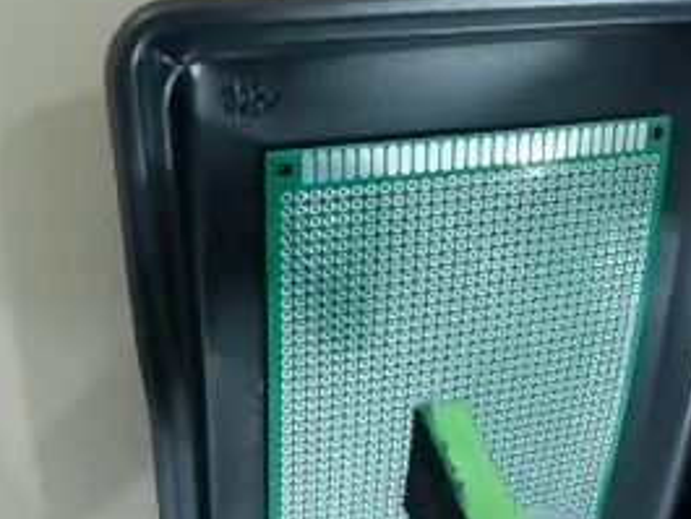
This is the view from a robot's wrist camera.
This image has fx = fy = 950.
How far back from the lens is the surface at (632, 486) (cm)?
21.5 cm.

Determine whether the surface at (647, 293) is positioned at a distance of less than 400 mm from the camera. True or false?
true

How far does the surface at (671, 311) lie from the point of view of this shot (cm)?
It's about 19.5 cm away.

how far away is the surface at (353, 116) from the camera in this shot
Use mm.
Looks like 157 mm.

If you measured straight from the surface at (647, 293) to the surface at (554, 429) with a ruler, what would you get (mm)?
Looks like 35 mm.

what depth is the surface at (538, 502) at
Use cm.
About 20.9 cm from the camera.

